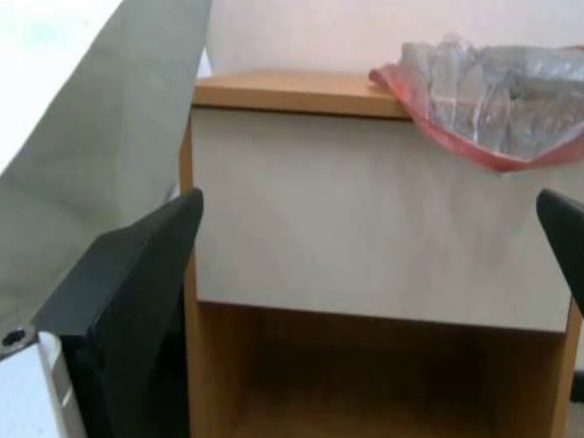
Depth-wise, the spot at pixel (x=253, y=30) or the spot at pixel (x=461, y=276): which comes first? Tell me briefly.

Pretty sure it's the spot at pixel (x=461, y=276).

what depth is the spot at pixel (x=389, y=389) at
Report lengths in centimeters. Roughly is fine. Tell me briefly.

About 66 cm.

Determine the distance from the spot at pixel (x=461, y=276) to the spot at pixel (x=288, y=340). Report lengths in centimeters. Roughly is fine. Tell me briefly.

Somewhere around 46 cm.

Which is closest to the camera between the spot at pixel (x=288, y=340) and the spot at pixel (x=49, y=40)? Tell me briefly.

The spot at pixel (x=49, y=40) is closest.

